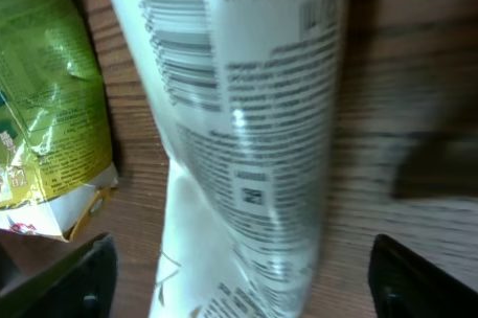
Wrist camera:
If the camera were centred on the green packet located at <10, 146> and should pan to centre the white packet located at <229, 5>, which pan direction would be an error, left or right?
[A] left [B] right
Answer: A
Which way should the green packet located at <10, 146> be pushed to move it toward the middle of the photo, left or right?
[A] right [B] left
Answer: A
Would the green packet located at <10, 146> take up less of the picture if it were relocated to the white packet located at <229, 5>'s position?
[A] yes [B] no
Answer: B
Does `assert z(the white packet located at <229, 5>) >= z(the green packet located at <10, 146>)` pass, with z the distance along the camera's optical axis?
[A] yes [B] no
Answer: B
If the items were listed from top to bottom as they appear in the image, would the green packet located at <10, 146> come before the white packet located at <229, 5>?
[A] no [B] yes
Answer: A
